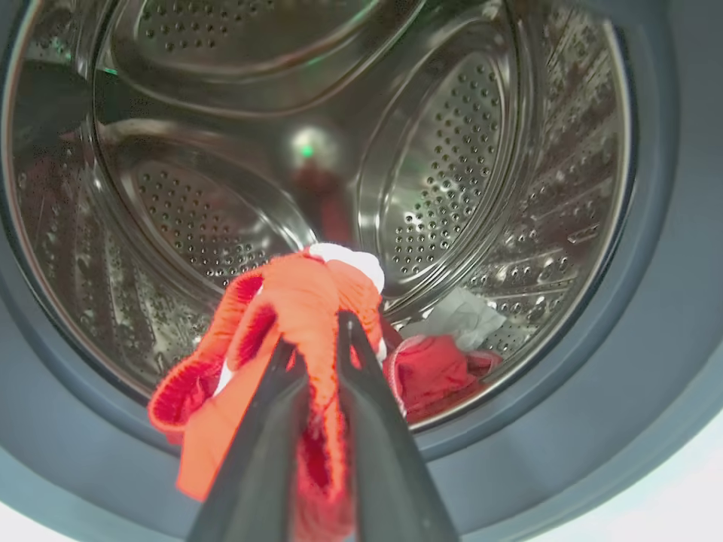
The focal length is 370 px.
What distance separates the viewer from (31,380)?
164mm

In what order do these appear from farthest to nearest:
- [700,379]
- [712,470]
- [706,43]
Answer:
[712,470] > [700,379] > [706,43]

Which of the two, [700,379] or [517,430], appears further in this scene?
[517,430]

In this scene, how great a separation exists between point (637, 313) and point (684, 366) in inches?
1.00

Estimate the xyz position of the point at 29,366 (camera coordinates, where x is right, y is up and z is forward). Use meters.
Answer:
(-0.173, -0.049, 0.167)

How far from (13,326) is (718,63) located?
0.972 ft

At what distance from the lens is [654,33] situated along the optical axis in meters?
0.12

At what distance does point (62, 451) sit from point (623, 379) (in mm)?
265

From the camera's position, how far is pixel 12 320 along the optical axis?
0.542 feet

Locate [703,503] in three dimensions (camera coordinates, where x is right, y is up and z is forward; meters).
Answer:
(0.178, -0.121, 0.191)

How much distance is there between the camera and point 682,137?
12.9 centimetres

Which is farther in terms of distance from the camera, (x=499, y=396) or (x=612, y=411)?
(x=499, y=396)

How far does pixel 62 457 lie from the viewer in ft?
0.52

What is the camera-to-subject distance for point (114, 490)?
0.17m

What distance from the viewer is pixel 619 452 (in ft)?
0.53

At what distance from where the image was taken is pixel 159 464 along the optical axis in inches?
7.82

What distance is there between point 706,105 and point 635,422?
0.398 ft

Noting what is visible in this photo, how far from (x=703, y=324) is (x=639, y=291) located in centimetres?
2.5

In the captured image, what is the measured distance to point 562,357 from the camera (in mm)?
197

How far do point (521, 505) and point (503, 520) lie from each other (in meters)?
0.01

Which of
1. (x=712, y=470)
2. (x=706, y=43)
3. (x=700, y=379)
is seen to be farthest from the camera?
(x=712, y=470)

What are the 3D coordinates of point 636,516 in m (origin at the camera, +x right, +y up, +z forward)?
(0.150, -0.134, 0.200)
